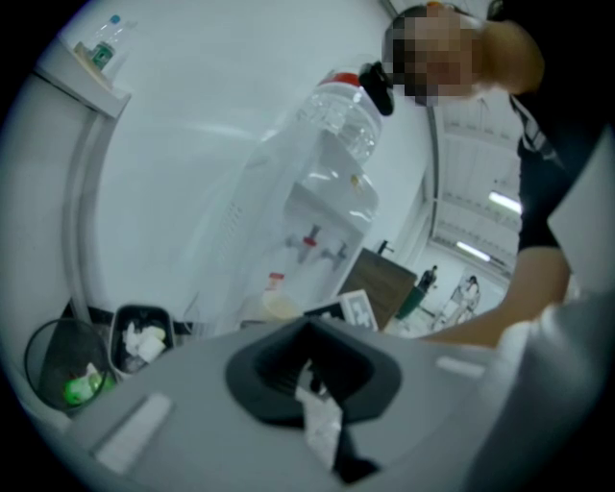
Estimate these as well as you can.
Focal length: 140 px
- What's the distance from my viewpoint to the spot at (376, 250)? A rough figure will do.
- 1350 mm.
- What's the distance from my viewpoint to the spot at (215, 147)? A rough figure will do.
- 328 mm.
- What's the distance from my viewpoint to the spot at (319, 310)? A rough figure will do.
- 163 mm.
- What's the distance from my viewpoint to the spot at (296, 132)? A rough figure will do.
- 186 mm.
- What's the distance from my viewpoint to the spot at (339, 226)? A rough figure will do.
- 292 mm.
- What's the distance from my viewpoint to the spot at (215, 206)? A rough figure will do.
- 396 mm.
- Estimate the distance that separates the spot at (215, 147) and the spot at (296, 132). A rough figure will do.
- 309 mm.
